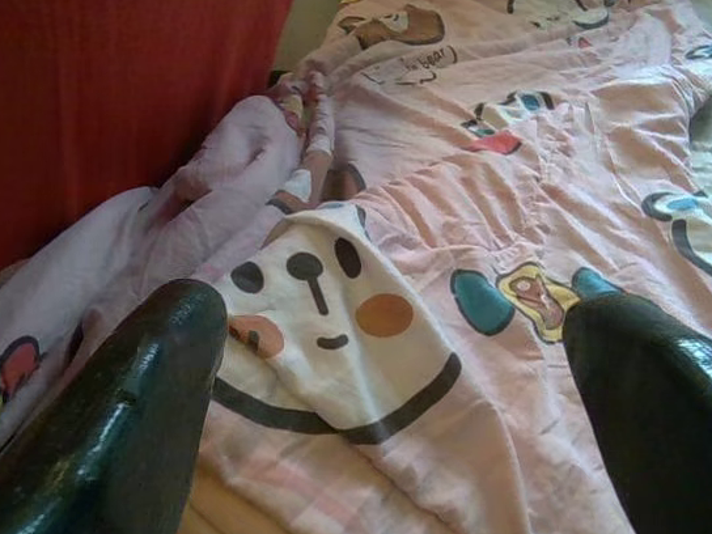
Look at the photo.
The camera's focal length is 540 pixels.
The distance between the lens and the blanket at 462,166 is 478 mm.
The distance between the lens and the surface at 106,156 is 381 mm.
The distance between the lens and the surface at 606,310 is 88 mm.
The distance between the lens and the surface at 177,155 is 488 mm.
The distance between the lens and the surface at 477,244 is 401 mm.
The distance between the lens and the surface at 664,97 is 567 mm.
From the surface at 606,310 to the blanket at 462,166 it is 406 mm.
